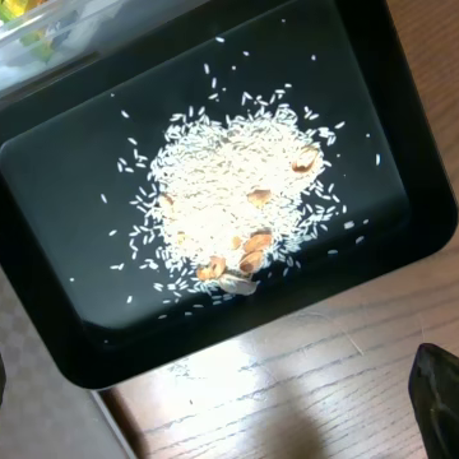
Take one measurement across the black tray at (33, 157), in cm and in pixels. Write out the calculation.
Actual size ≈ 27.2 cm
Opposite edges: (0, 261), (413, 89)
Apparent size = √((413 − 0)² + (261 − 89)²) = 447 px
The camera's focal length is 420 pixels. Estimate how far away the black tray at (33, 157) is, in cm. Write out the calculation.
Distance from the camera = focal length × actual size / apparent size = 420 × 27.2 / 447 = 25.6 cm
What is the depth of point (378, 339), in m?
0.305
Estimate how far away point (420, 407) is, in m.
0.086
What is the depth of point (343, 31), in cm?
26.1
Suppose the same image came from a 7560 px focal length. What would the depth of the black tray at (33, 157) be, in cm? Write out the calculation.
Distance from the camera = focal length × actual size / apparent size = 7560 × 27.2 / 447 = 460.0 cm
